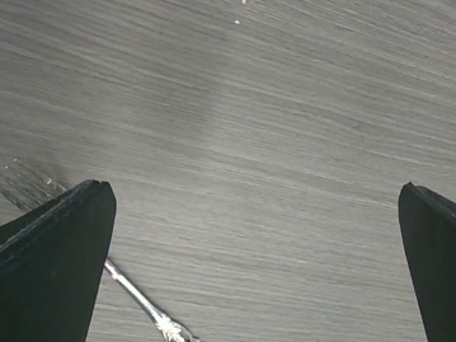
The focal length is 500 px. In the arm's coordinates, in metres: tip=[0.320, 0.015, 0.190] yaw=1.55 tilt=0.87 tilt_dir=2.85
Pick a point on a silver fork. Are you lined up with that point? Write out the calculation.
Silver fork: at (20, 184)
Spot straight below the gripper: (173, 147)
Offset right in the picture ~ -0.090 m
Offset up in the picture ~ -0.020 m
Picture right, in the arm's axes = (cos(yaw), sin(yaw)) = (cos(1.55), sin(1.55)) = (0.021, 1.000)
Picture up, in the arm's axes = (-sin(yaw), cos(yaw)) = (-1.000, 0.021)
Move = offset right * picture right + offset up * picture up = -0.090 * (0.021, 1.000) + (-0.020) * (-1.000, 0.021) = (0.018, -0.090) m
Target = tip + move = (0.320, 0.015) + (0.018, -0.090) = (0.338, -0.075) m
Length of the move = sqrt(0.018**2 + (-0.090)**2) = 0.092 m
Lined up (within 0.02 m)? 0.092 >= 0.02, so no
